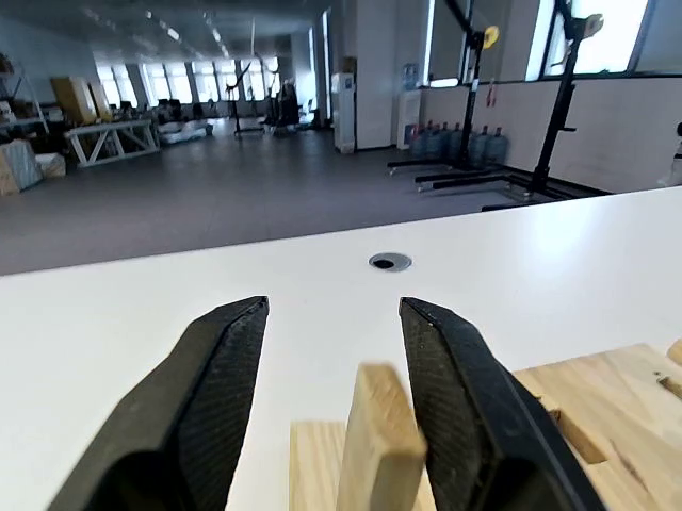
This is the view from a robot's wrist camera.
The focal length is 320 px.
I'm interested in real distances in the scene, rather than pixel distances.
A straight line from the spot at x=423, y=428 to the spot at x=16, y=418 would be 0.290 m long.
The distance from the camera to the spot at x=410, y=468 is 0.070 m.
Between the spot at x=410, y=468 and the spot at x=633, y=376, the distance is 0.205 m.
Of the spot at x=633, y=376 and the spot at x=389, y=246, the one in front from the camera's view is the spot at x=633, y=376.
